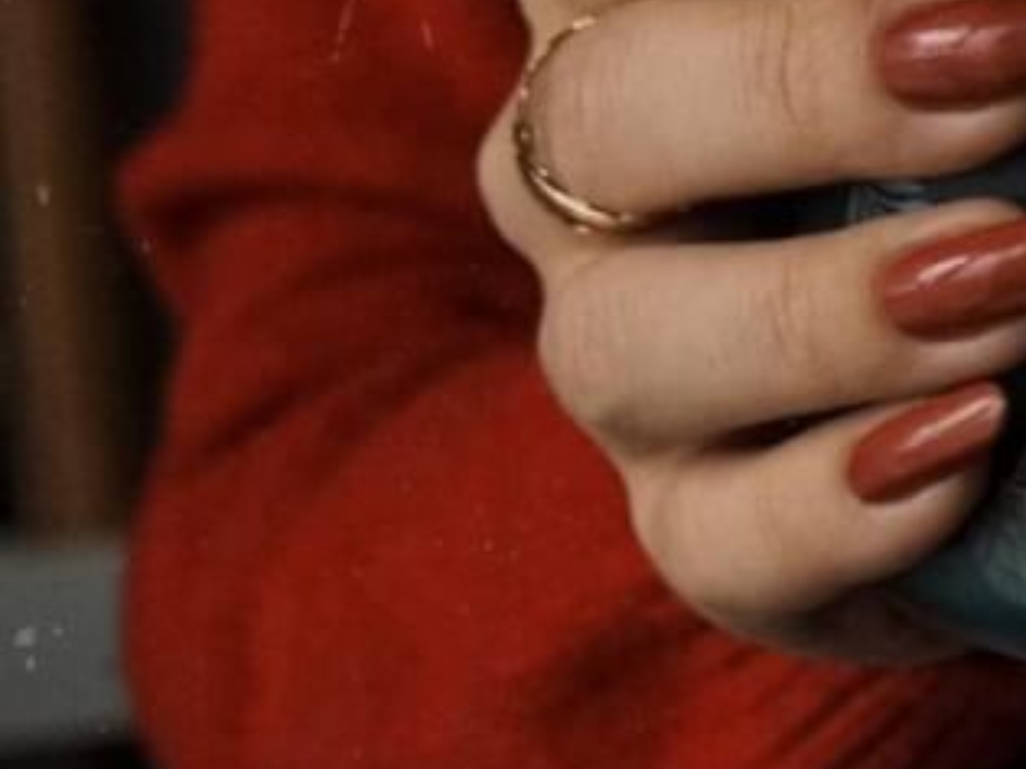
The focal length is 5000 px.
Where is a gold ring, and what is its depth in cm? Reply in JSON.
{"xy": [548, 177], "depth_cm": 44.2}
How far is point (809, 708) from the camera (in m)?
0.513
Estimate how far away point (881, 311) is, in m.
0.396
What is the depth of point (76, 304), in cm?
59.5
